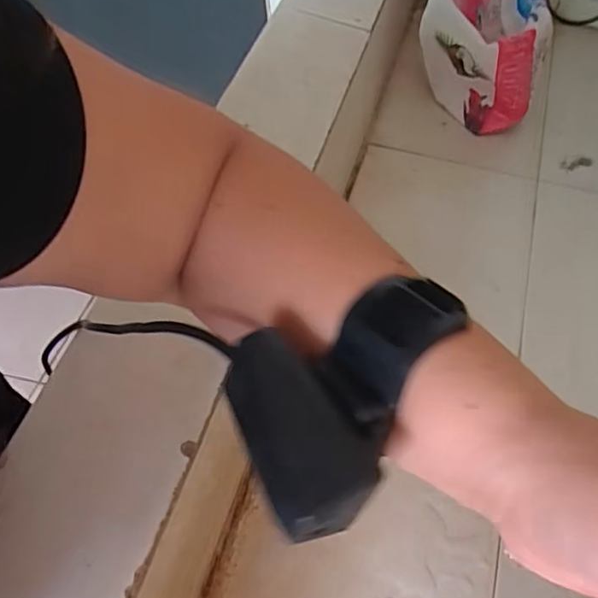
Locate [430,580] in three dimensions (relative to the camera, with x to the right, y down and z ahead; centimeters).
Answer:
(10.9, 23.2, 39.9)

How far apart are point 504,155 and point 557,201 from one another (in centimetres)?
9.4

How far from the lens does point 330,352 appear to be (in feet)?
0.629

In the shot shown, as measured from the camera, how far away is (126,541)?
31.2 centimetres

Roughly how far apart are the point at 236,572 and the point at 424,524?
15.9cm

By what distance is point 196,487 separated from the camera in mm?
357

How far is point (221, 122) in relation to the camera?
25.0 centimetres

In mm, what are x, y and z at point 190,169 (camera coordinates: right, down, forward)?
(-39, -47, 229)

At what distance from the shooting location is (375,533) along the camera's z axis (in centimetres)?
42.3

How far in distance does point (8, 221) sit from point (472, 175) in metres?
0.580

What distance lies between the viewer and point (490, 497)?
15.3cm

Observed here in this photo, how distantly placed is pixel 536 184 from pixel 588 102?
321mm

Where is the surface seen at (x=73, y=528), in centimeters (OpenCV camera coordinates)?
(-12.3, 13.4, 31.6)

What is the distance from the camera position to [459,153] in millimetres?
711

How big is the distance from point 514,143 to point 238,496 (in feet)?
1.852

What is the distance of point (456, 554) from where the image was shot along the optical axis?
0.408 meters

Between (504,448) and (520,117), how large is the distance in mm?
692

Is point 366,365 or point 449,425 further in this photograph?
point 366,365

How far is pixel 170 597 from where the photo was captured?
35.3 centimetres
